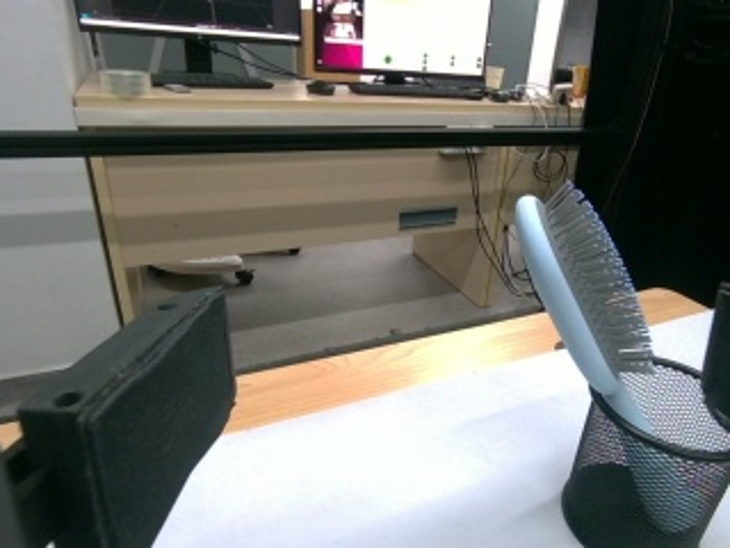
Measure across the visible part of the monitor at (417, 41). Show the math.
Actual size: about 61.7 cm
Edges: (313, 41), (487, 41)
Size in pixels = 487 - 313 = 174 px
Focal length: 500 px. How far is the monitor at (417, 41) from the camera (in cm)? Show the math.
Distance from the camera = focal length * actual size / size in pixels = 500 * 61.7 / 174 = 177.3 cm
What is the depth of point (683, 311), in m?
0.630
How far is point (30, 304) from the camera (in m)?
1.164
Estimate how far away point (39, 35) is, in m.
0.985
